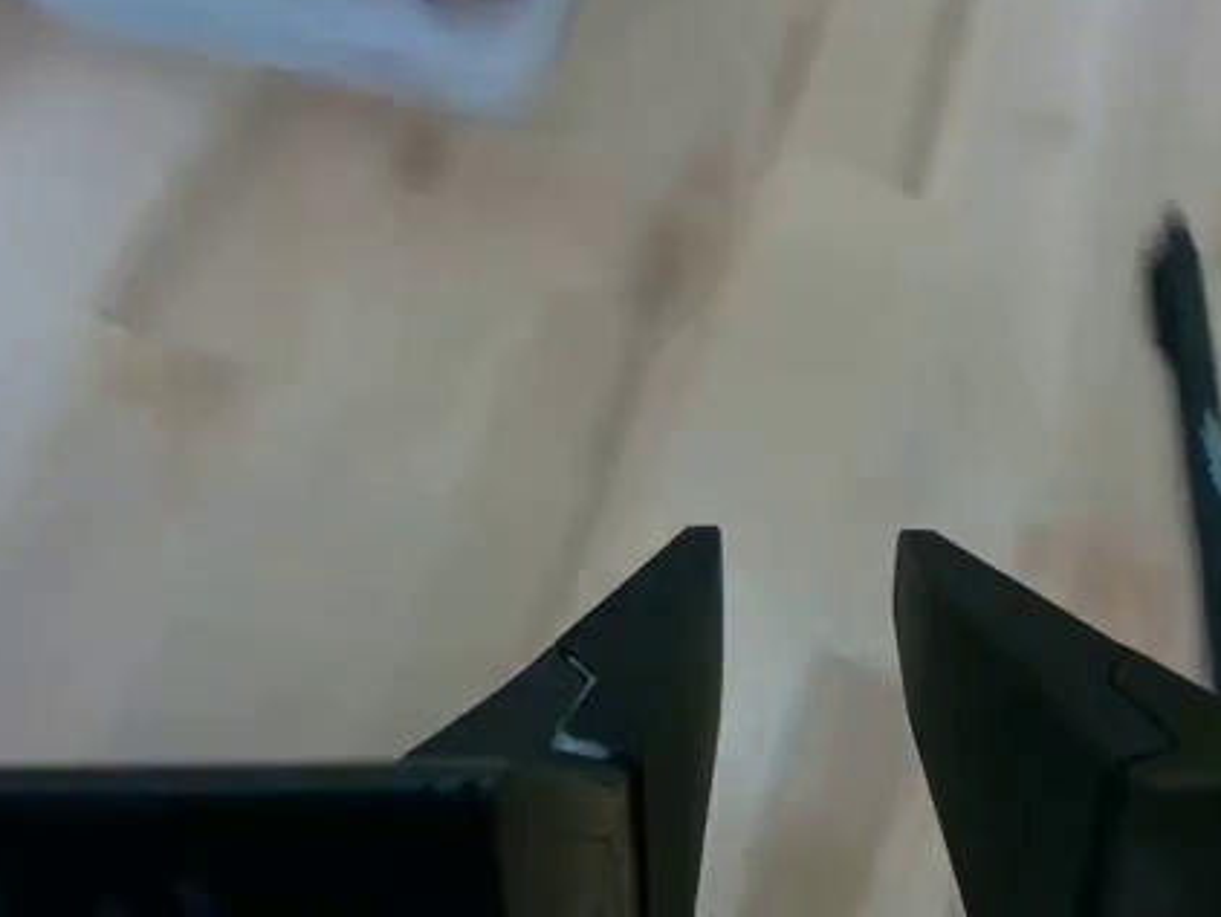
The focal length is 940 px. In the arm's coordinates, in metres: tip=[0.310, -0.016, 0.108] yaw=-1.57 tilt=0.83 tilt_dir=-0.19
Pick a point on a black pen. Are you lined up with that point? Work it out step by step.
Black pen: pixel (1176, 284)
Where the gripper would land if lowered vertically: (673, 704)
Gap right in the picture ≈ 0.136 m
Gap up in the picture ≈ 0.115 m
Picture right, in the arm's axes = (cos(yaw), sin(yaw)) = (cos(-1.57), sin(-1.57)) = (0.001, -1.000)
Picture up, in the arm's axes = (-sin(yaw), cos(yaw)) = (1.000, 0.001)
Move = gap right × picture right + gap up × picture up = 0.136 × (0.001, -1.000) + 0.115 × (1.000, 0.001) = (0.115, -0.136) m
Target = tip + move = (0.310, -0.016) + (0.115, -0.136) = (0.425, -0.152) m
Length of the move = √(0.115² + (-0.136)²) = 0.178 m
Lined up (within 0.02 m)? 0.178 ≥ 0.02, so no
